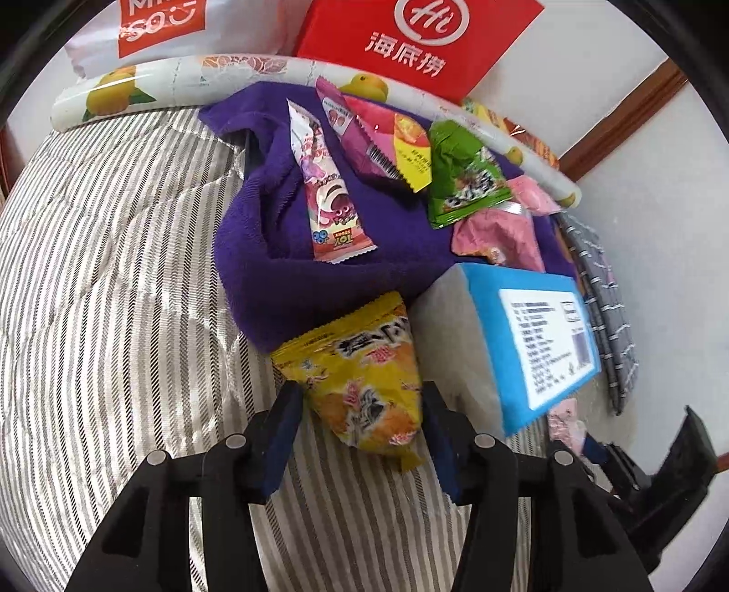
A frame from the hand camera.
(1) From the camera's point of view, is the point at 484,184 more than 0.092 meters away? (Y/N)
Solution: Y.
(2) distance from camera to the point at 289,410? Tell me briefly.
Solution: It's 0.097 meters away.
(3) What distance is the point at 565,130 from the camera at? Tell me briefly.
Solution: 0.422 meters or so.
